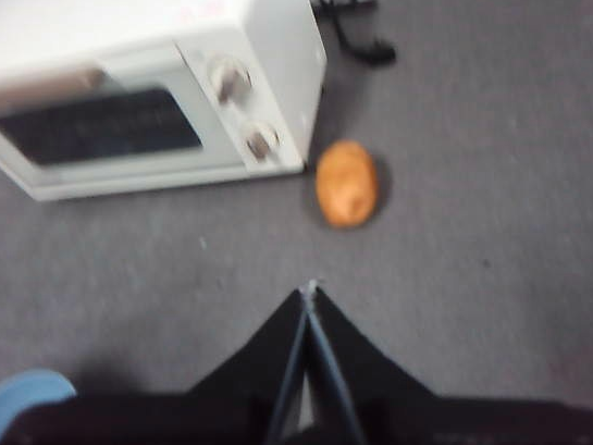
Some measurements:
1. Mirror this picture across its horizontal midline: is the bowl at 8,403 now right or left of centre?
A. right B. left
B. left
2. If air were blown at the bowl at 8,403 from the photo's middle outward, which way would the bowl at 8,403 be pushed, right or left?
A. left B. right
A. left
